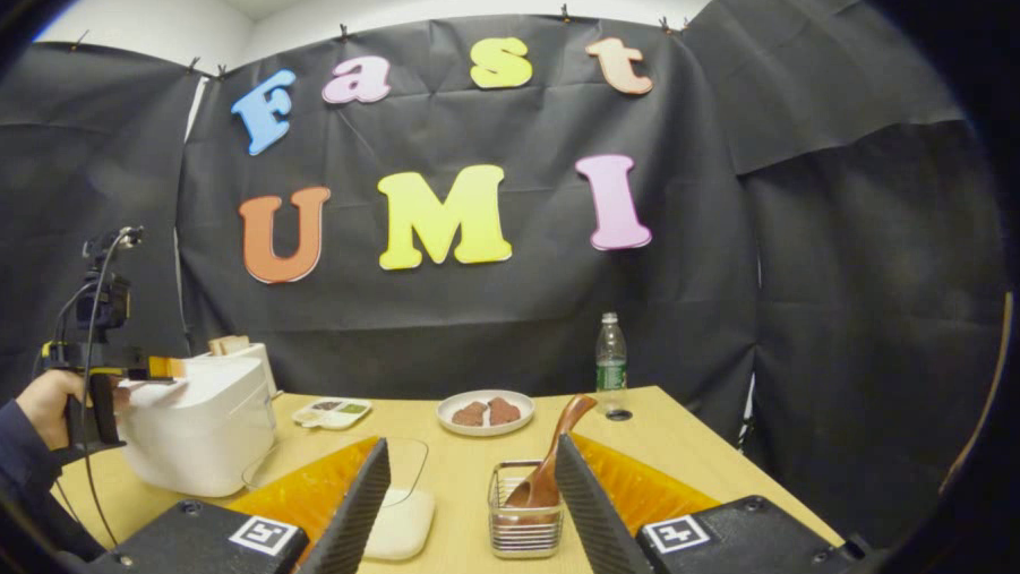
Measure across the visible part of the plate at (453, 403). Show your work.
True span ≈ 20.1 cm
Edge pixels: (436, 413), (533, 413)
Span in the image = 533 - 436 = 97 px
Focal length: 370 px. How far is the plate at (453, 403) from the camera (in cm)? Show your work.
Distance = focal length · true span / span in the image = 370 · 20.1 / 97 = 76.7 cm
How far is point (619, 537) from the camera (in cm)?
6.9
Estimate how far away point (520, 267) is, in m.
0.94
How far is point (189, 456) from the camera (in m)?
0.32
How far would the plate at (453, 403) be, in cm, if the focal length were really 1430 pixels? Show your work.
Distance = focal length · true span / span in the image = 1430 · 20.1 / 97 = 296.3 cm
